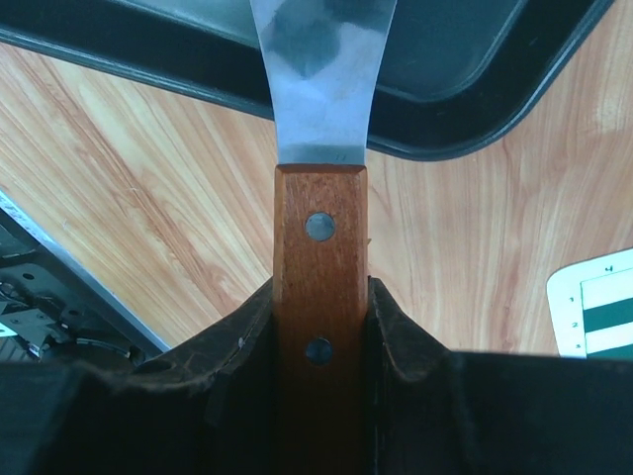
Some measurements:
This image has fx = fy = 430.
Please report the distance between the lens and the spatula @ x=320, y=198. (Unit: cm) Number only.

9.7

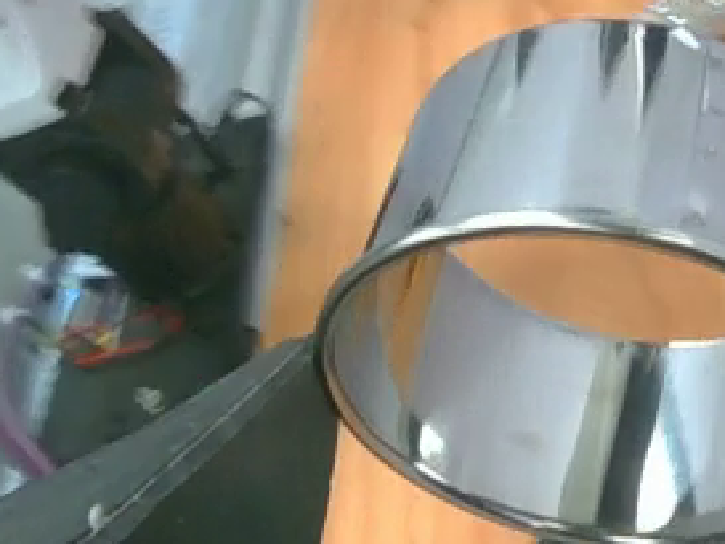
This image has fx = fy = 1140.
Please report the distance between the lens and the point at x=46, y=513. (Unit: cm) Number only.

9.7

